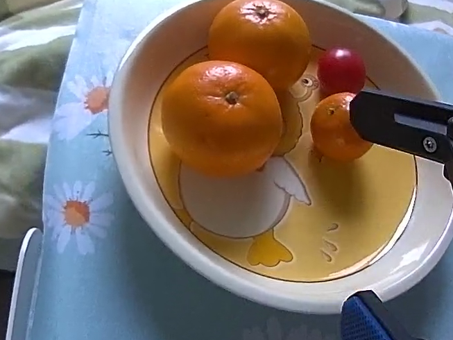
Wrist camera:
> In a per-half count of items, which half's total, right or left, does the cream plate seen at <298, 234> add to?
Right.
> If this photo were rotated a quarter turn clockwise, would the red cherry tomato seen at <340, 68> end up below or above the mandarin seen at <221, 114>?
Below.
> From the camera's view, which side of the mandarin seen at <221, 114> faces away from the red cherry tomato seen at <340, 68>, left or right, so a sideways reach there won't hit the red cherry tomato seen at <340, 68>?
Left.
